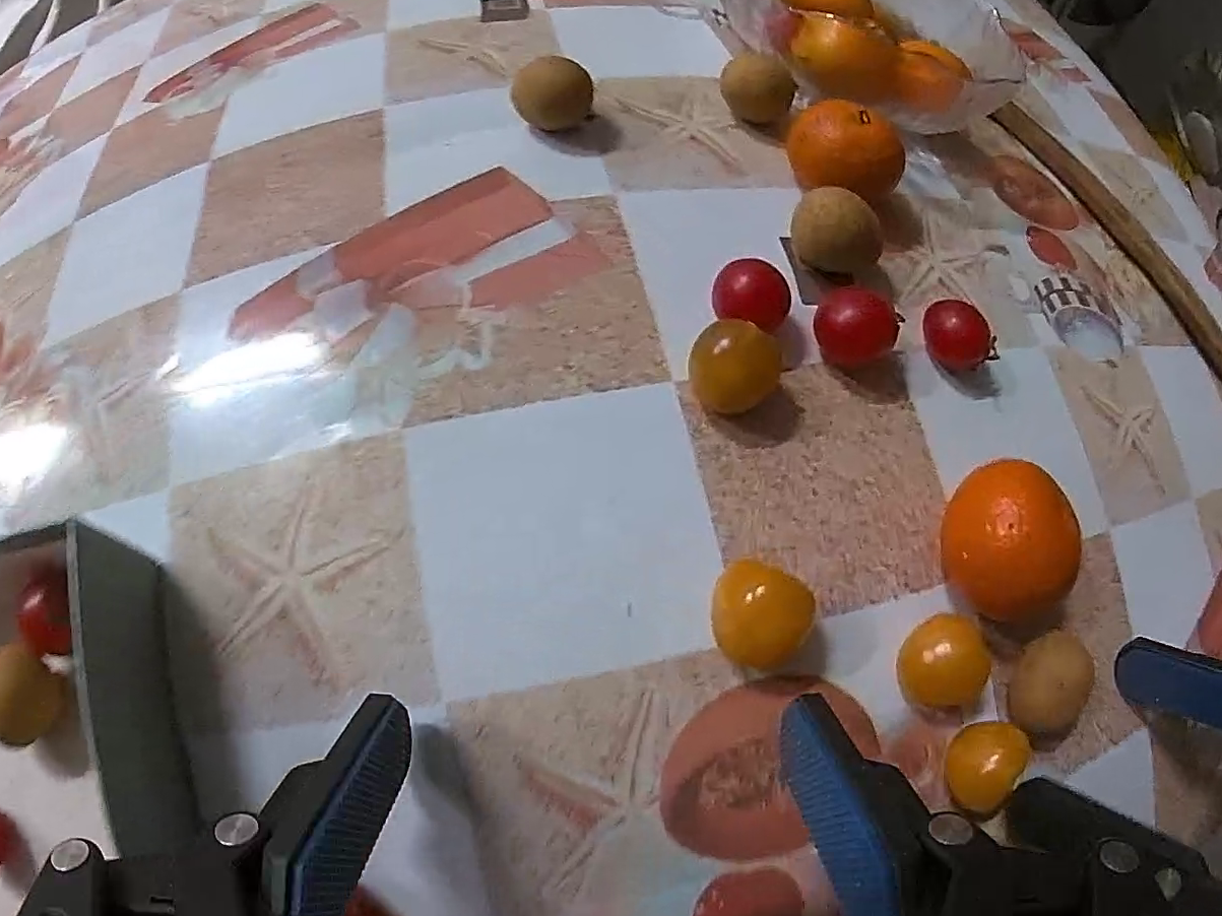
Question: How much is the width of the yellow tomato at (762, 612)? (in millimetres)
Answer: I'd say 21 mm.

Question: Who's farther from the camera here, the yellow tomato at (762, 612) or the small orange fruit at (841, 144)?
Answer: The small orange fruit is further.

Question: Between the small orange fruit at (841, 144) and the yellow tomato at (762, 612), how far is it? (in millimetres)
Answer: Roughly 136 mm.

